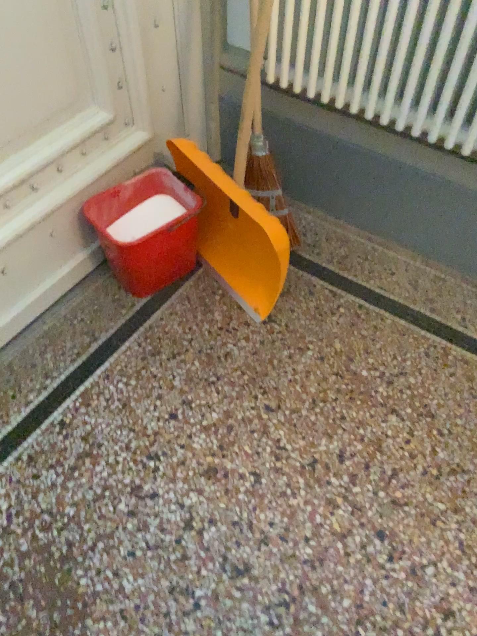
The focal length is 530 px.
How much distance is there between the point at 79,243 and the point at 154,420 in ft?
1.97

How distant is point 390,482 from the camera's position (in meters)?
1.27

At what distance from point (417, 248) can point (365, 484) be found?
814 millimetres

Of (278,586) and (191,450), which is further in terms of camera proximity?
(191,450)

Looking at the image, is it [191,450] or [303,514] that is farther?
[191,450]

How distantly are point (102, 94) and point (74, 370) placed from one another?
0.76 m

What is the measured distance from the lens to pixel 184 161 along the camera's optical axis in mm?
1622

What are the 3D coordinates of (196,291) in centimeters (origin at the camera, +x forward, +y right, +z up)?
(165, -13, 6)

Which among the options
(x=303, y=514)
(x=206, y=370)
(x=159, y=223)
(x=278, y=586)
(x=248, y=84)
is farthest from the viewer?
(x=159, y=223)

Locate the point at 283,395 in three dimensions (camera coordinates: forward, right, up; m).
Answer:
(1.42, 0.12, -0.23)

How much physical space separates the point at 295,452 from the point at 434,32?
1.05 metres

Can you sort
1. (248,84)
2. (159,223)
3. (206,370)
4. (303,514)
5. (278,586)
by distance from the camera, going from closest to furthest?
(278,586) < (303,514) < (248,84) < (206,370) < (159,223)

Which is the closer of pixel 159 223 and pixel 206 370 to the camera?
pixel 206 370

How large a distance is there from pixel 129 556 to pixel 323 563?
0.43 metres

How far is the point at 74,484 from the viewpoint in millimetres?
1277

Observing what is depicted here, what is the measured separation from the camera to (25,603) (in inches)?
44.3

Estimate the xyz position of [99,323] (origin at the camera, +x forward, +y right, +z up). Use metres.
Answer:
(1.58, -0.41, -0.03)

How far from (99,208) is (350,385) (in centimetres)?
86

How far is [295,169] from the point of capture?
5.91 feet

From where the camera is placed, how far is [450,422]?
136 centimetres

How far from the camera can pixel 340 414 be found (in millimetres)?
1378

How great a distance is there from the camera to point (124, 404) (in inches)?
55.4

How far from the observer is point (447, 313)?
157 cm
